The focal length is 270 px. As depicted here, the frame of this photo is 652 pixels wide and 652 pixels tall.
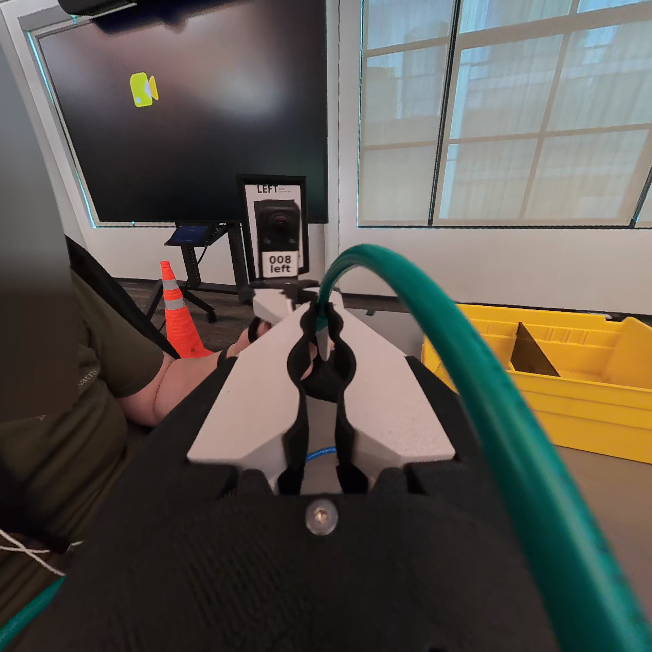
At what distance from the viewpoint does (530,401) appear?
0.31 meters

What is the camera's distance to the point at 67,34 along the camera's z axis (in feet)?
4.73

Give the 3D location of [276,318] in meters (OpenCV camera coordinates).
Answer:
(-0.033, -0.005, 0.179)

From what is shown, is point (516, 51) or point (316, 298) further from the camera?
point (516, 51)

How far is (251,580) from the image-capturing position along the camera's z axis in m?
0.04

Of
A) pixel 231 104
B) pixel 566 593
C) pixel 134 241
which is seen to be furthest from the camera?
pixel 134 241

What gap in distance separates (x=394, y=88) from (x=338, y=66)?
20.54 inches

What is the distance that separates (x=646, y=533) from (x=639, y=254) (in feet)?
10.21

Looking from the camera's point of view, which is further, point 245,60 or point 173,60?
point 173,60

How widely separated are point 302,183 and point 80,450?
851mm

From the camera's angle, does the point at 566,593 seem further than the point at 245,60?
No

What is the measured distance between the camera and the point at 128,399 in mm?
388

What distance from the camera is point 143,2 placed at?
126.3cm

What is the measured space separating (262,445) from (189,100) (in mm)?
1876

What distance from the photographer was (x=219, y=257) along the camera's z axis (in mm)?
3142

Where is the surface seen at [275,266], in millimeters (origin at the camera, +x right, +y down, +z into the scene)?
(-62, -75, 341)

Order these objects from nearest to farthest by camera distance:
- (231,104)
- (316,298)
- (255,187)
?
(316,298), (255,187), (231,104)

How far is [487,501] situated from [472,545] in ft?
0.04

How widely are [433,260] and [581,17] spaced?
72.37 inches

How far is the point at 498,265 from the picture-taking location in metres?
2.54

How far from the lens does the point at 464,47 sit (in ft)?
6.95

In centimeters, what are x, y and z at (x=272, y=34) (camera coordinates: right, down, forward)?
(-22.6, -123.8, 116.1)

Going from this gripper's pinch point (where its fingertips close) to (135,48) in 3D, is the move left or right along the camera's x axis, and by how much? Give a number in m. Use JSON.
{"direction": "left", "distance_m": 0.944}

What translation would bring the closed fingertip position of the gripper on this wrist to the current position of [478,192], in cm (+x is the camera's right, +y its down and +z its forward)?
(135.9, -117.9, 228.3)

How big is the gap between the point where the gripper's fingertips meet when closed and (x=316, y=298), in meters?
0.07

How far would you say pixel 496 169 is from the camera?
233.9cm

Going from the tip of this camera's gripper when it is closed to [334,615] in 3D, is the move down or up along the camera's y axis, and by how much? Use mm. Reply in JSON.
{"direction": "down", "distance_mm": 54}
